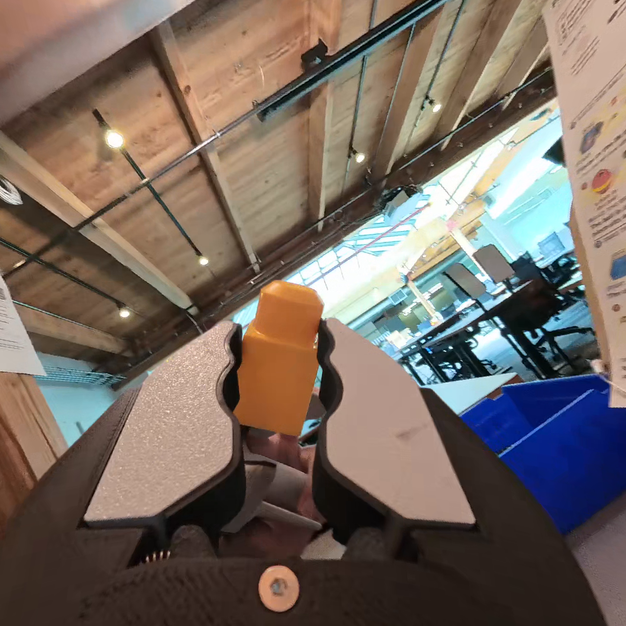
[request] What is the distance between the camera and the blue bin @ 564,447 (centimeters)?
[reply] About 38 centimetres from the camera.
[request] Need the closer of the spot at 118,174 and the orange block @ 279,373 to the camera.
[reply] The closer one is the orange block @ 279,373.
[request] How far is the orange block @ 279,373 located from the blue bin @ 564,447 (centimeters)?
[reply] About 39 centimetres, straight-line.
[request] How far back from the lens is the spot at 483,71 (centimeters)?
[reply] The camera is 500 centimetres from the spot at 483,71.
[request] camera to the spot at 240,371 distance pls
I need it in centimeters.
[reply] Around 13 centimetres.
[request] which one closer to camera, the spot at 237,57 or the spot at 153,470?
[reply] The closer one is the spot at 153,470.
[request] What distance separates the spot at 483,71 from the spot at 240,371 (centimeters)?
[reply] 610 centimetres
